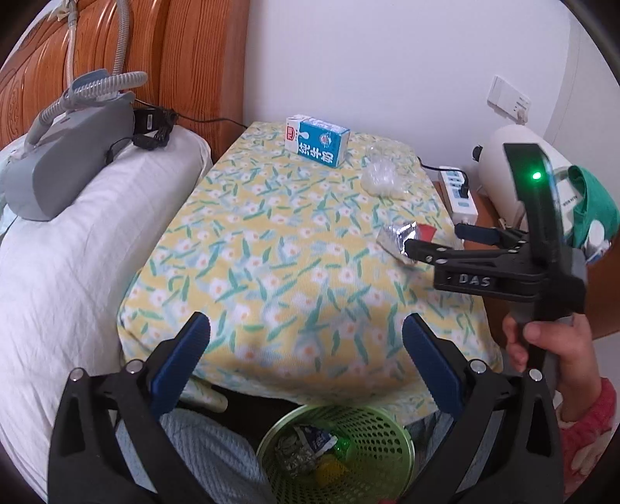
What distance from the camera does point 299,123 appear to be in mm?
353

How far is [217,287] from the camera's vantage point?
208 millimetres

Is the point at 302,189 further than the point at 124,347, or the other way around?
the point at 302,189

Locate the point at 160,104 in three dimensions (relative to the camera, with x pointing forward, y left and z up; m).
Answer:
(0.341, 0.290, 0.296)

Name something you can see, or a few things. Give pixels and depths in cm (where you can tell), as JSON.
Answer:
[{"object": "white pillow", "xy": [78, 248]}, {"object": "blue milk carton", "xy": [318, 141], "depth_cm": 35.9}, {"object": "wrapper", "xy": [399, 239]}, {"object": "grey machine", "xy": [65, 154]}, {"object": "green mesh bin", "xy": [371, 434]}, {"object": "wooden headboard", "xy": [154, 50]}]

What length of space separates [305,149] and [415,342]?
0.366 metres

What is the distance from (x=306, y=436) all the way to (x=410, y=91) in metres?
0.870

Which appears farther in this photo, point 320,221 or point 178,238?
point 320,221

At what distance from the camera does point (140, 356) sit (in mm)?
180

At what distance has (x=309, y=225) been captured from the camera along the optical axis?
0.922 feet

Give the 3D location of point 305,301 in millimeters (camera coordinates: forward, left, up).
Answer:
(211, 1, -44)

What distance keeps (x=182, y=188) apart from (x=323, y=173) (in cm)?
21.9

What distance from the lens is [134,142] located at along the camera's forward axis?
261mm

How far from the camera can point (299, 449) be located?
1.375 feet

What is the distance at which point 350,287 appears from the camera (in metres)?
0.228

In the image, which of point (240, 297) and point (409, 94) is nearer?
point (240, 297)

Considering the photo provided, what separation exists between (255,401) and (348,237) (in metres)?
0.307

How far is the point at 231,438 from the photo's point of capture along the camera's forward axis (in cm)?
19.9
